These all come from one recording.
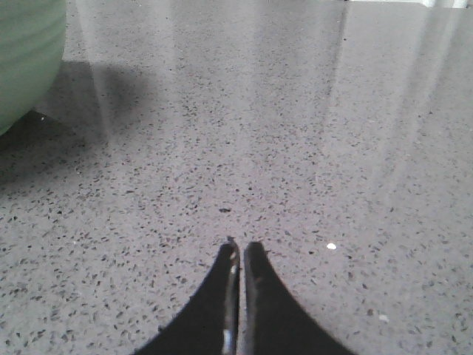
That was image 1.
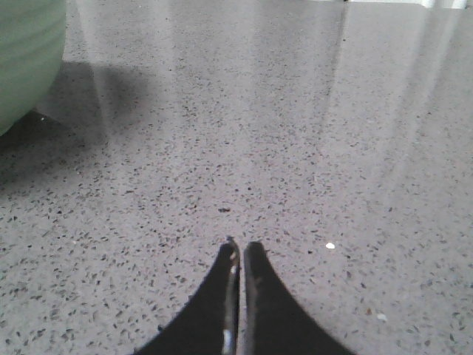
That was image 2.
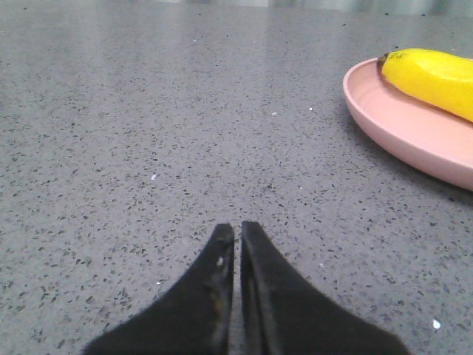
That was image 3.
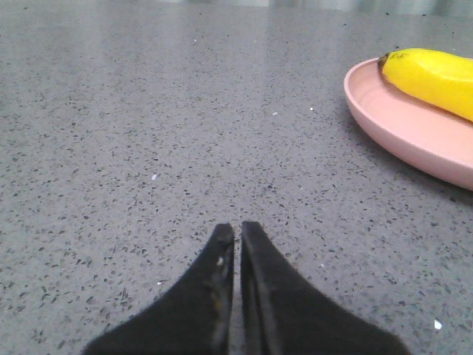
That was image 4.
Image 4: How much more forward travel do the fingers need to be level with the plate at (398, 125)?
~17.1cm.
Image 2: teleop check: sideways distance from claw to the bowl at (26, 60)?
11.1cm to the left.
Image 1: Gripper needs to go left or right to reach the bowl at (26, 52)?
Left.
